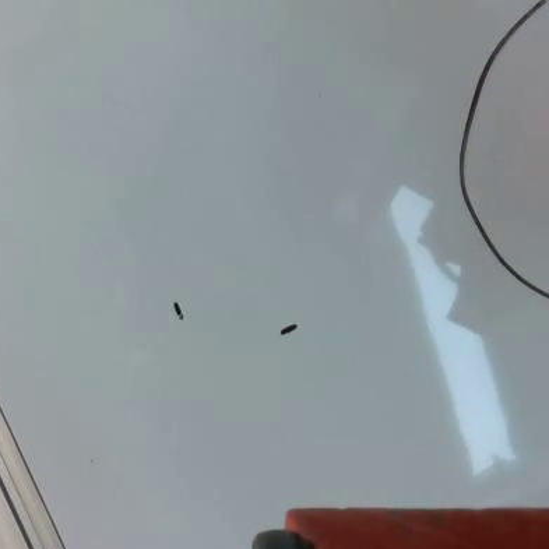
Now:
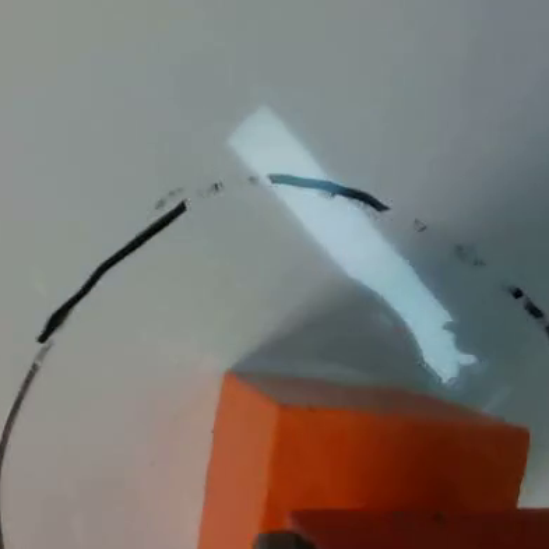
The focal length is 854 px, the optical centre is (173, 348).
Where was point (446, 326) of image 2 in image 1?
out of view
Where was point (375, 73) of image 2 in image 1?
out of view
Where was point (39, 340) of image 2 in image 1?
out of view
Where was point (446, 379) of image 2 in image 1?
out of view
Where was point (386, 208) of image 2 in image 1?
out of view
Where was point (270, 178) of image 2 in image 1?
out of view
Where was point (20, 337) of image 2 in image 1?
out of view
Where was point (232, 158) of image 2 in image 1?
out of view
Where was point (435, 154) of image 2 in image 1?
out of view
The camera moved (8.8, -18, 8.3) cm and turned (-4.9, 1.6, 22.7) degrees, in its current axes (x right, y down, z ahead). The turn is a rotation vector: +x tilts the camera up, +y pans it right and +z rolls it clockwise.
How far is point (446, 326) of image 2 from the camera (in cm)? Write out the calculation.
In image 1: out of view, so can't triangulate
Depth ≈ 21.2 cm
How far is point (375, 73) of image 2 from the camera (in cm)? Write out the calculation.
In image 1: out of view, so can't triangulate
Depth ≈ 20.5 cm
